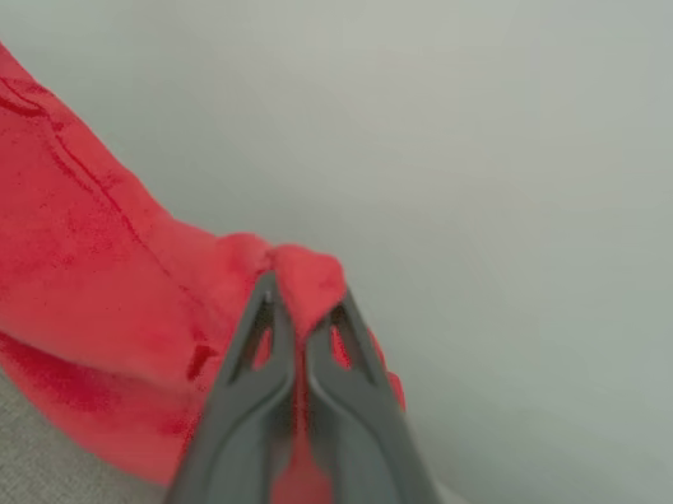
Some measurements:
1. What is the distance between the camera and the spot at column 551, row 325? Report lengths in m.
Depth: 0.371 m.
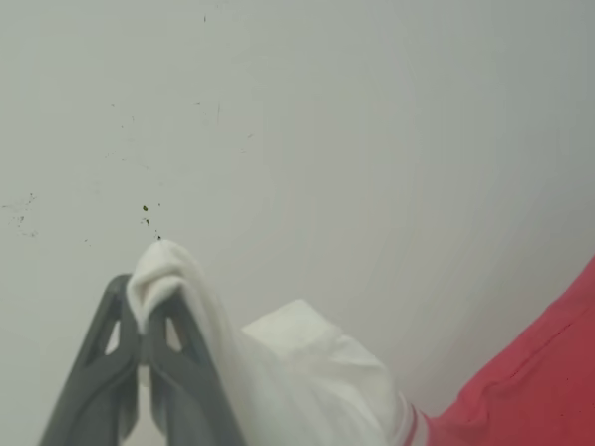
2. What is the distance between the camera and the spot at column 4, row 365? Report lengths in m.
Depth: 0.341 m.
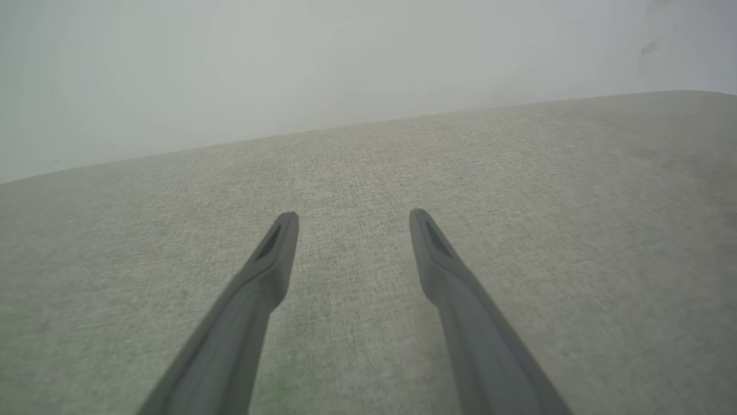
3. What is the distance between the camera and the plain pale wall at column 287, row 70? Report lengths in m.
Depth: 0.438 m.
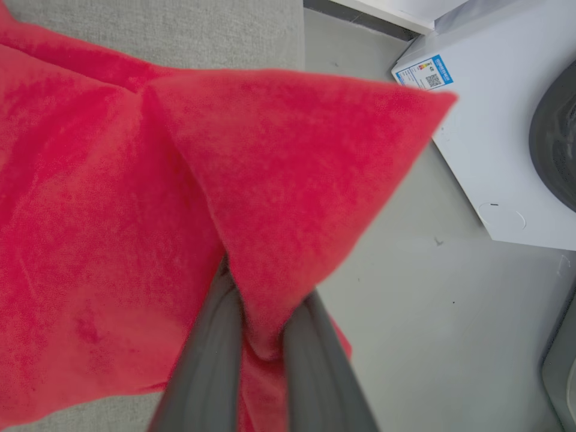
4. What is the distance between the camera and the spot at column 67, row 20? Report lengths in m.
Depth: 0.126 m.
